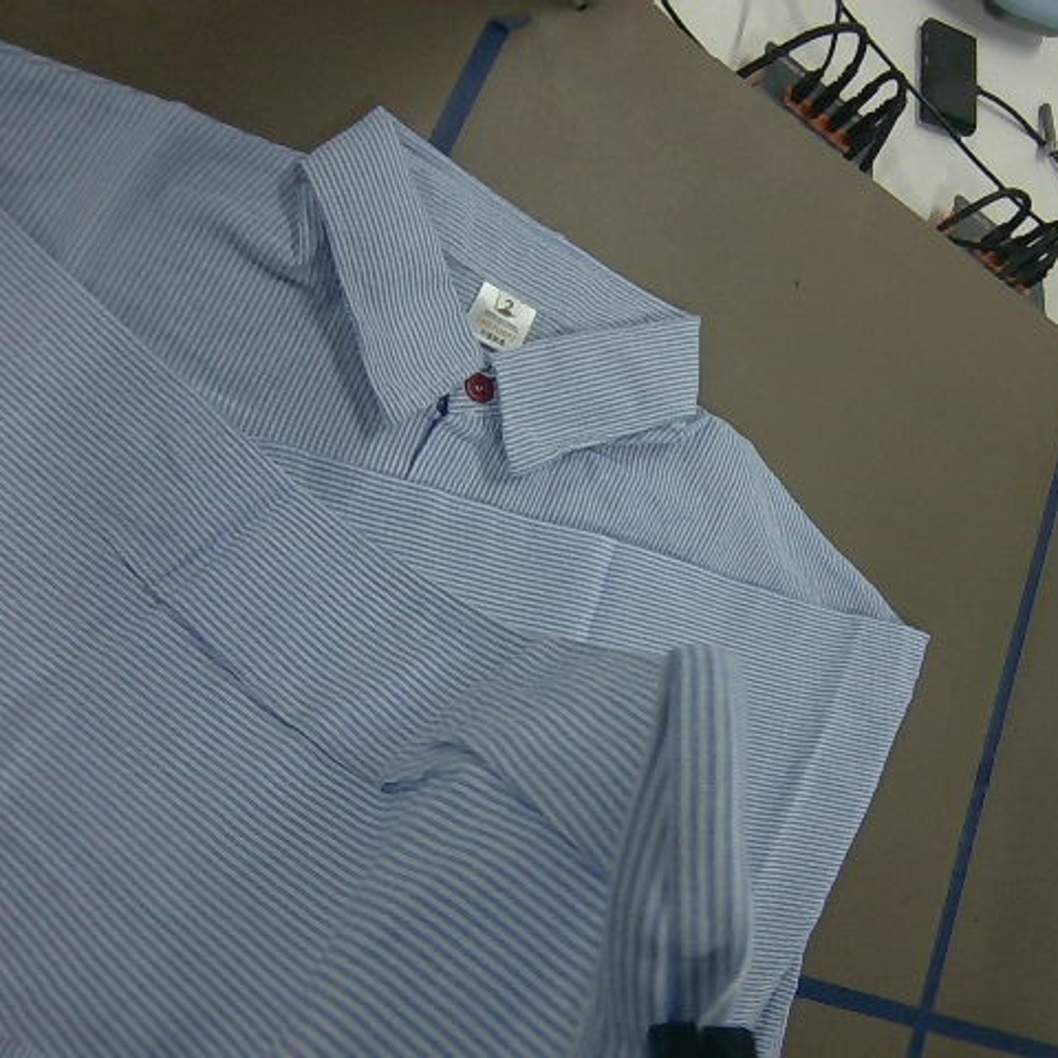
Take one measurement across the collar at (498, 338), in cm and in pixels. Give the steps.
Actual size ≈ 15.2 cm
Endpoints: (323, 221), (636, 431)
Size in pixels = √((636 − 323)² + (431 − 221)²) = 377 px
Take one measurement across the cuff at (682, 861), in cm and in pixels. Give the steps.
Actual size ≈ 2.2 cm
Endpoints: (621, 848), (748, 877)
Size in pixels = √((748 − 621)² + (877 − 848)²) = 130 px
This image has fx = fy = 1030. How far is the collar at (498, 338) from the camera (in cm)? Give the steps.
Distance from the camera = focal length × actual size / size in pixels = 1030 × 15.2 / 377 = 41.5 cm
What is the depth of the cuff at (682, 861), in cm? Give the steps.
Distance from the camera = focal length × actual size / size in pixels = 1030 × 2.2 / 130 = 17.4 cm
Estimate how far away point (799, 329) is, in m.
0.513
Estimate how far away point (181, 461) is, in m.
0.364
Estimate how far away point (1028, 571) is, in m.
0.589
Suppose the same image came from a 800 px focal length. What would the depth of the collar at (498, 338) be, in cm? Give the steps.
Distance from the camera = focal length × actual size / size in pixels = 800 × 15.2 / 377 = 32.3 cm
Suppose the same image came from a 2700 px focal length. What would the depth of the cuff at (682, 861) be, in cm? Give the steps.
Distance from the camera = focal length × actual size / size in pixels = 2700 × 2.2 / 130 = 45.7 cm
